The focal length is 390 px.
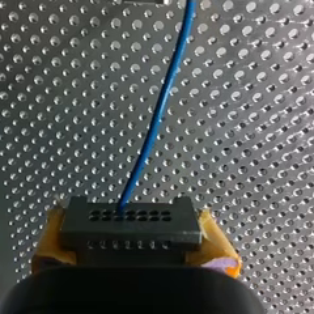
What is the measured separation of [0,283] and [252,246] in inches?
13.69

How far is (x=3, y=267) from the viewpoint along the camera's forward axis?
527mm

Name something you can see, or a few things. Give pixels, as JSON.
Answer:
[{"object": "black connector", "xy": [131, 221]}, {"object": "blue cable", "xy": [160, 105]}]

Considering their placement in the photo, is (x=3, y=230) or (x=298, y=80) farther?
(x=3, y=230)

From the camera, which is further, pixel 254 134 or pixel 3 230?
pixel 3 230

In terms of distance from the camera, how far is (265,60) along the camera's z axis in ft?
1.239

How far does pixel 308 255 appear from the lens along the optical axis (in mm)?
473

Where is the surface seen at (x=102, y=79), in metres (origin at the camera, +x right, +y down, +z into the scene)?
(-0.055, -0.079, 0.396)

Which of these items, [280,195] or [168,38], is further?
[280,195]

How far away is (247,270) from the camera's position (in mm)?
491

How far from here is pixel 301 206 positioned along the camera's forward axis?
444mm

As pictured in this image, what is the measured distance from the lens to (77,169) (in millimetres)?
448

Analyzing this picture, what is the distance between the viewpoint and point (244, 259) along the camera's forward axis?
1.591ft

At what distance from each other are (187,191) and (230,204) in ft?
0.166

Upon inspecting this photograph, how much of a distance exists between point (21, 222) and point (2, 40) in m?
0.226

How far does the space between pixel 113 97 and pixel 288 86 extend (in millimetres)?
169

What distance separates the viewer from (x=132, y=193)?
455 millimetres

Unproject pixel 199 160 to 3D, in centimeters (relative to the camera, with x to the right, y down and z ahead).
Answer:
(4.6, 0.4, 42.9)
